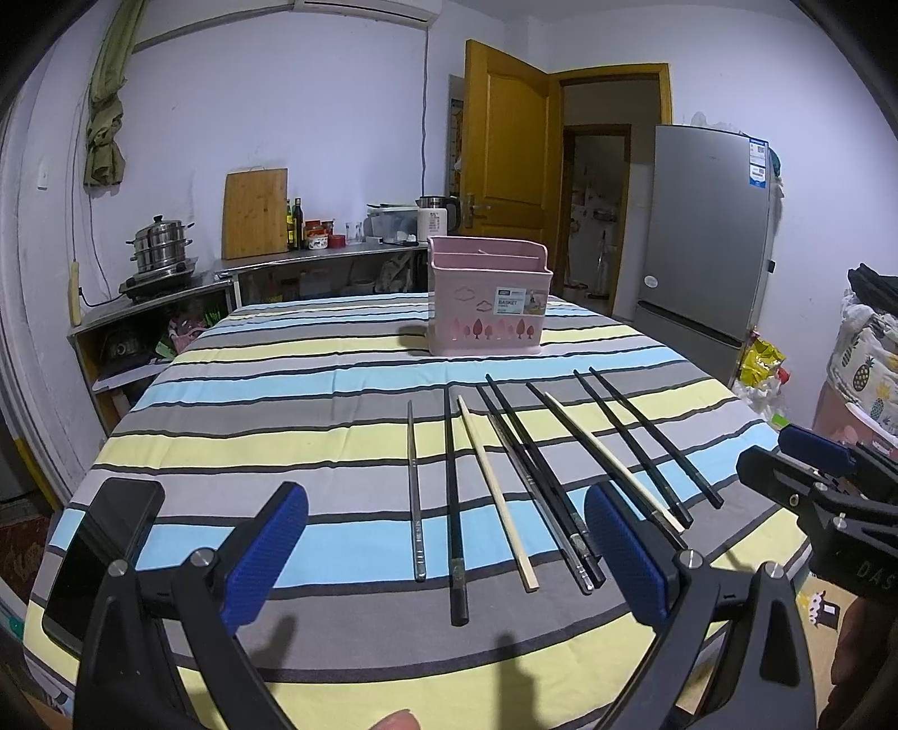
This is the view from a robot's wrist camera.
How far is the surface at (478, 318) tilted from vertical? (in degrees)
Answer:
1°.
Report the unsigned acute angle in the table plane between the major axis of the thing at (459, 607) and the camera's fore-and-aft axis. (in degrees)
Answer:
3°.
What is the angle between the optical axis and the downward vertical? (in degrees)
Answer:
64°.
